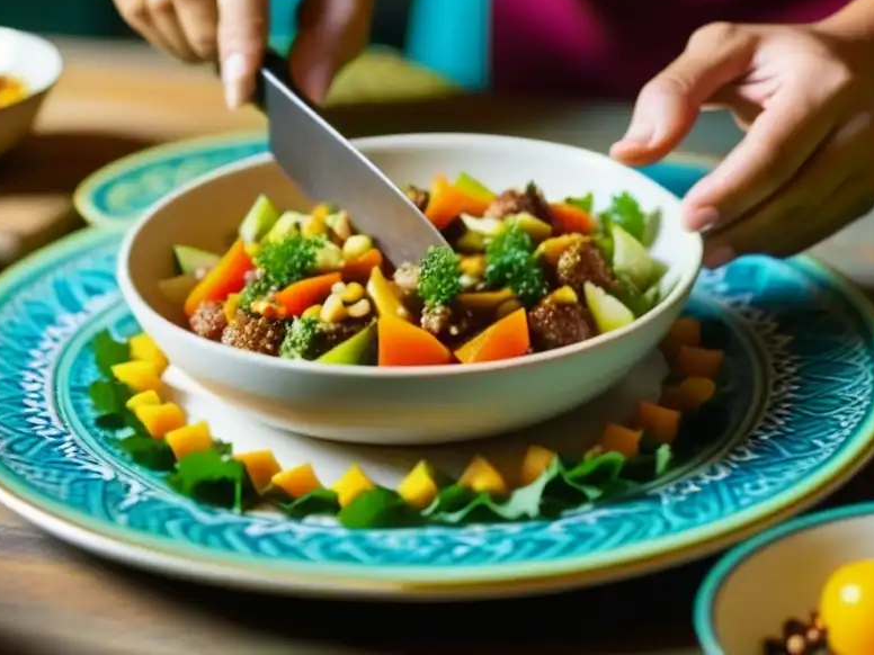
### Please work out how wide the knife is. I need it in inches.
I'd say 1 inch.

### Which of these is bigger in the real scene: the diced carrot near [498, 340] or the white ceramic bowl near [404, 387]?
The white ceramic bowl, I'd say.

